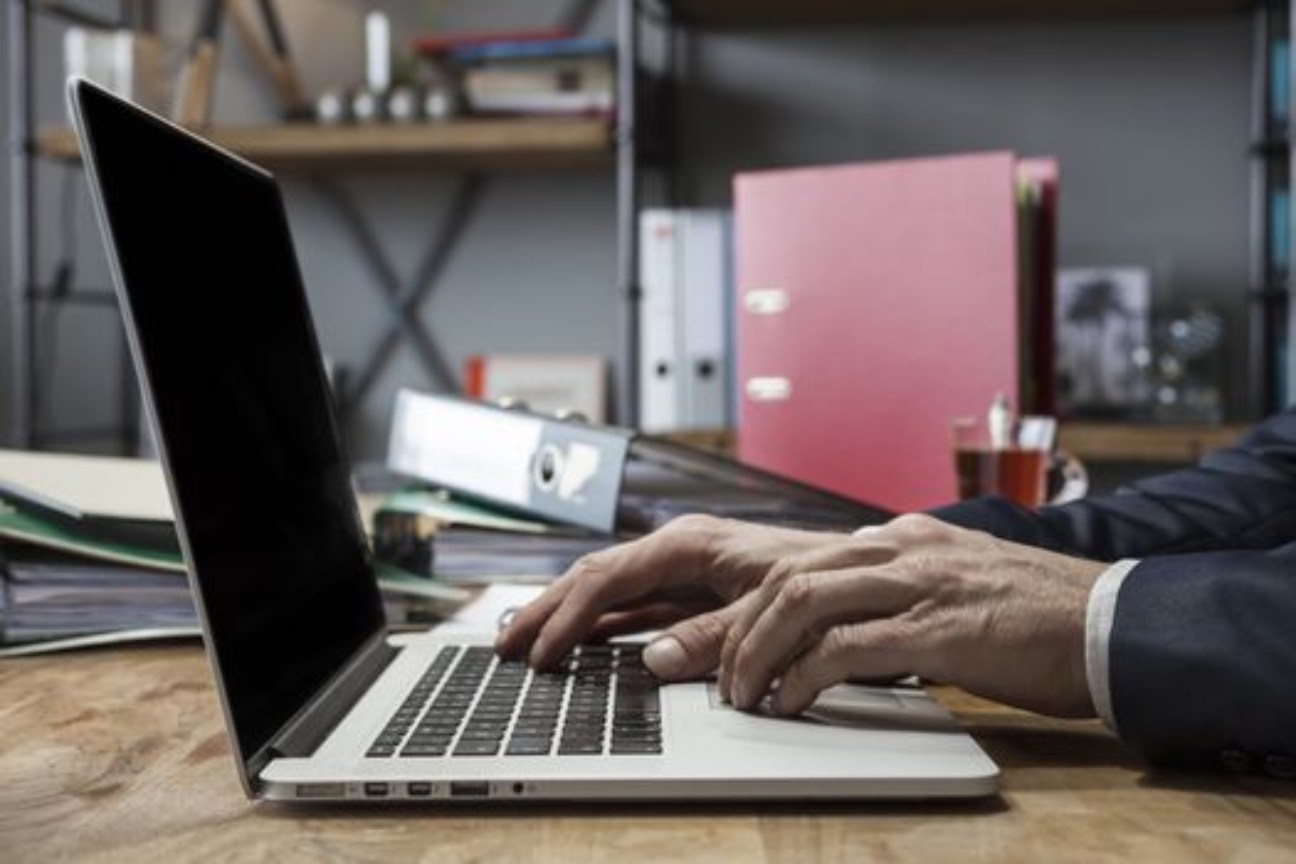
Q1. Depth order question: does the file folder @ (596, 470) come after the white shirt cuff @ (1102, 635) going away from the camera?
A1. yes

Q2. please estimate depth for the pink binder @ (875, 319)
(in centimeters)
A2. Its depth is about 173 cm.

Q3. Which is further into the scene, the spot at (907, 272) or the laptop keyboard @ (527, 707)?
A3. The spot at (907, 272) is the more distant one.

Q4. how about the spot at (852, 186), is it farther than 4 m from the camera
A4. no

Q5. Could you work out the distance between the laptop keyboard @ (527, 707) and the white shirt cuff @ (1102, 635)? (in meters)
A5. That's roughly 0.24 m.

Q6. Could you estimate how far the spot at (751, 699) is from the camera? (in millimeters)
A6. The camera is 943 mm from the spot at (751, 699).

